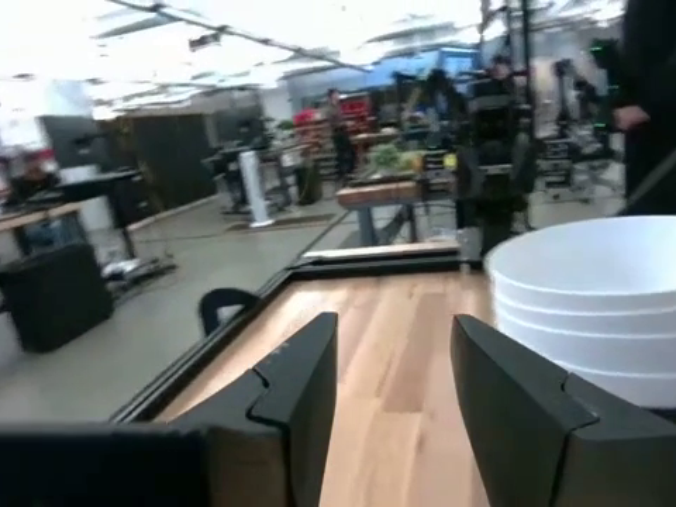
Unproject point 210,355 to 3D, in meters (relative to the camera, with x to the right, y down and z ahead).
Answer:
(-0.157, 0.126, 0.571)

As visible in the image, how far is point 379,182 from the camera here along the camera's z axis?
1794 mm

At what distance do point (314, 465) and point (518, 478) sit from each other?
0.111 ft

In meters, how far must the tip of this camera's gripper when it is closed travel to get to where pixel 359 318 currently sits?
0.510

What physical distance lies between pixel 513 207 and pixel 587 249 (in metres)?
0.367

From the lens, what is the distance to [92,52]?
188.57 inches

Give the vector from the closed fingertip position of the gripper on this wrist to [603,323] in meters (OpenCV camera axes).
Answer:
(0.116, 0.015, 0.109)

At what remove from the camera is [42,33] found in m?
4.531

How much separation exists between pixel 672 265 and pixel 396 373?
264mm

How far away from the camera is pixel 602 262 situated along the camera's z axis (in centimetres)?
33.5

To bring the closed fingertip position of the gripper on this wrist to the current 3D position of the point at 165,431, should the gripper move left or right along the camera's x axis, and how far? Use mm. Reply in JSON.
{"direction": "left", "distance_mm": 29}

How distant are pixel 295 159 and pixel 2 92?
9.221ft

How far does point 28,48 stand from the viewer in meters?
4.500

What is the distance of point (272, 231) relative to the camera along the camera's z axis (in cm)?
481.5

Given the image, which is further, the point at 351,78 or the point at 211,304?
the point at 351,78

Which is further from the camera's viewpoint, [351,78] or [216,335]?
[351,78]

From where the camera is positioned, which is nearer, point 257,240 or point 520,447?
point 520,447

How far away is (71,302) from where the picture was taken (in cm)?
291.7

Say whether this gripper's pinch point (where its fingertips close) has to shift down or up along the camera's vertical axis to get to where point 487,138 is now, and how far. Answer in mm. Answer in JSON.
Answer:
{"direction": "up", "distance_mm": 165}

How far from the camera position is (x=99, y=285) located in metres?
3.144

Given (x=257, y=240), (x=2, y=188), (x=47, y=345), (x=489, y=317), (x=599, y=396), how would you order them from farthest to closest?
(x=257, y=240), (x=2, y=188), (x=47, y=345), (x=489, y=317), (x=599, y=396)

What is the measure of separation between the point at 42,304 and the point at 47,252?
1.196 ft

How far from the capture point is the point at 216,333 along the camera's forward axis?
61.6 centimetres

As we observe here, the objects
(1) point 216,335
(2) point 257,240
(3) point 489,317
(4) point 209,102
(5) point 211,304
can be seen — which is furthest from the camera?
(4) point 209,102

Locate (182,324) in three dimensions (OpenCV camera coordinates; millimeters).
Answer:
(-965, 443, 2885)

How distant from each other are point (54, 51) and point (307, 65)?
8.194 ft

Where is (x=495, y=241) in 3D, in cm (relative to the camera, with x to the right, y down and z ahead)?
(24.9, -1.9, 71.1)
